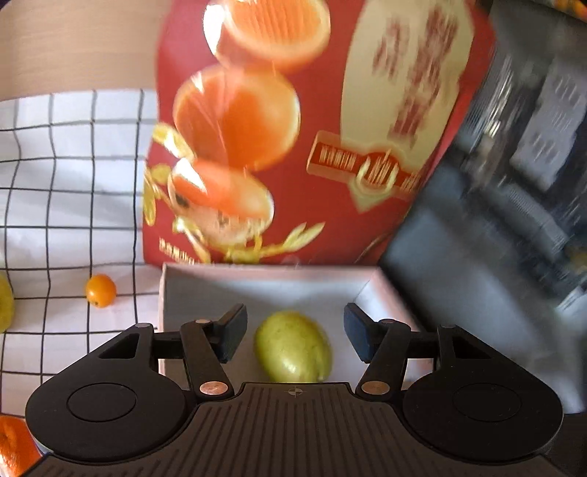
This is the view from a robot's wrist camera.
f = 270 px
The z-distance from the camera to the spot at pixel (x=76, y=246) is 7.9 inches.
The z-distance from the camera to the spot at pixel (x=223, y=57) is 5.5 inches.
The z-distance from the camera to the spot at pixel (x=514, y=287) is 8.3 inches.
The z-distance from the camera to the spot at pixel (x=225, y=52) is 5.5 inches.
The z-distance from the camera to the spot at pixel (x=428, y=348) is 3.2 inches.
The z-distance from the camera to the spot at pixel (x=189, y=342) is 3.2 inches.
